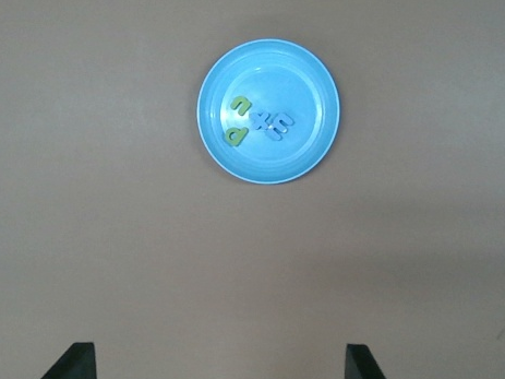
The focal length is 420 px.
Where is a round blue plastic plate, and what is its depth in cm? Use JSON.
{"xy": [268, 105], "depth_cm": 61.0}
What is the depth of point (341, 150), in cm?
61.6
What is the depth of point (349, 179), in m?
0.620
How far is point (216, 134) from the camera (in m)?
0.614
